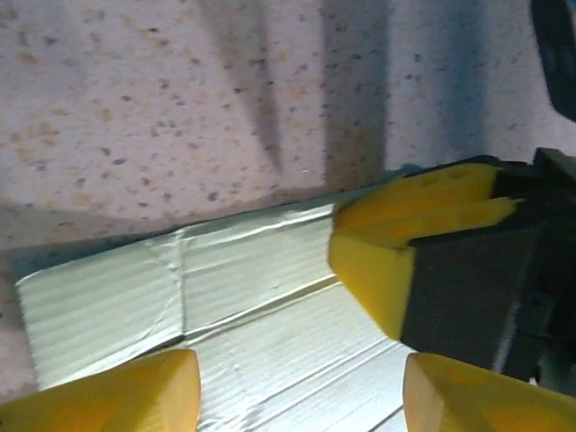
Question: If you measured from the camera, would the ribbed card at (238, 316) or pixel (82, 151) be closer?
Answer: pixel (82, 151)

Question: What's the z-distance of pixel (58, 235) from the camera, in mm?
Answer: 115

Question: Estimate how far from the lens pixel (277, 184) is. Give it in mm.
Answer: 159

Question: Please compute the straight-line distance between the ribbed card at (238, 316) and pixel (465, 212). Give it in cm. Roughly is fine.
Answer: 9

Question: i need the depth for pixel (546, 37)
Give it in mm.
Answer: 146

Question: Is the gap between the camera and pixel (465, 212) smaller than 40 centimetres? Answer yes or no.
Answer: yes

